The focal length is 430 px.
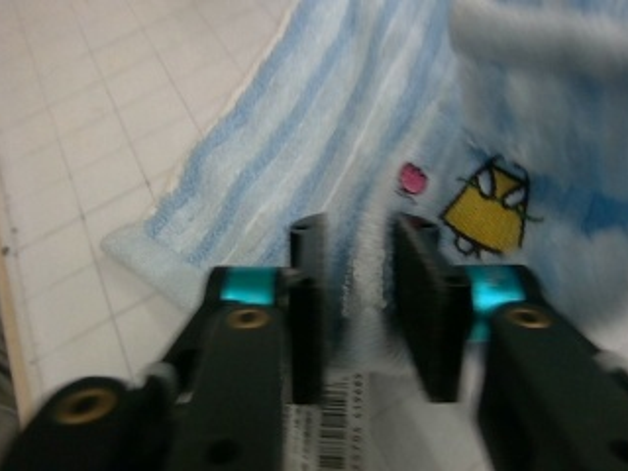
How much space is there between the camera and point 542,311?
67 millimetres

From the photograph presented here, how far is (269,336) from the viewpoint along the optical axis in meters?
0.06

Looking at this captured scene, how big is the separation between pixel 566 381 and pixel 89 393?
60mm

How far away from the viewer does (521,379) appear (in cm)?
5.5

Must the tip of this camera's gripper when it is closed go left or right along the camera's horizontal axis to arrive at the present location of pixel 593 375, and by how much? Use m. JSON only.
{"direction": "right", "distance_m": 0.027}

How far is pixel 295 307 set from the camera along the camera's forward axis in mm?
76

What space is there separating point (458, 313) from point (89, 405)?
0.06 meters

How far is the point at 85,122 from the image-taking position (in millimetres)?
171

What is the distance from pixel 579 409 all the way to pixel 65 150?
0.597 feet

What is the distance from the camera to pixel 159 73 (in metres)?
0.18

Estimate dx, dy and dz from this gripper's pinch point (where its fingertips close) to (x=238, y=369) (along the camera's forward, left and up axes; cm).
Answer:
(-5.7, 1.9, -1.1)

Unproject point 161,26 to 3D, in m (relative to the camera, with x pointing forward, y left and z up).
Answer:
(0.192, 0.069, 0.094)

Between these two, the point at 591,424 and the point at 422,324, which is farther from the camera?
the point at 422,324

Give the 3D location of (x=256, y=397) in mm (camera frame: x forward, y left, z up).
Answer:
(51, 7, -20)

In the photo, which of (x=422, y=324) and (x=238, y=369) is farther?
(x=422, y=324)

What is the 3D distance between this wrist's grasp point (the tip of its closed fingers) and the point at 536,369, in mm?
62

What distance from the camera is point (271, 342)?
0.200 feet

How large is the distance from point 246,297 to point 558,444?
0.05 m

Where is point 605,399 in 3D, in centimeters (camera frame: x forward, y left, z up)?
(5.0, -3.5, -2.0)

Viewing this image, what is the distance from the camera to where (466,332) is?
0.08 meters

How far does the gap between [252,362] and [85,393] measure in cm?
2.1

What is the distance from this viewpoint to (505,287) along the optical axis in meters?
0.08
